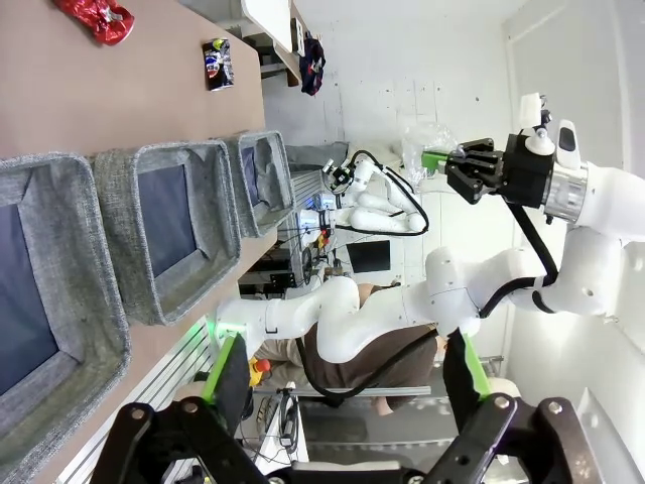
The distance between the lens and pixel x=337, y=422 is 332.2cm.
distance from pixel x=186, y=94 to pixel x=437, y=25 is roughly 339.1cm
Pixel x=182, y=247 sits 59.1cm from the camera.
